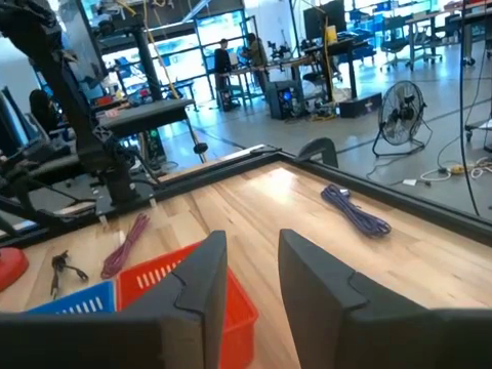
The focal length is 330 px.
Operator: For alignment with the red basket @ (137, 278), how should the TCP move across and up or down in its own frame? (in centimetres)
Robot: 10.7 to the left / 17.3 down
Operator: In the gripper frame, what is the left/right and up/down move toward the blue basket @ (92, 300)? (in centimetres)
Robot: 14.9 to the left / 18.2 down
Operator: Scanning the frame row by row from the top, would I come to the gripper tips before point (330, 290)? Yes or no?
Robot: Yes.
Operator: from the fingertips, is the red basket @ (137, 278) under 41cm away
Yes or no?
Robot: Yes.
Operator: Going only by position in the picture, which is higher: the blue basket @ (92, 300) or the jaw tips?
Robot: The jaw tips.
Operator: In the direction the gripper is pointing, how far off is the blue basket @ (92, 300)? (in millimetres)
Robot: 192
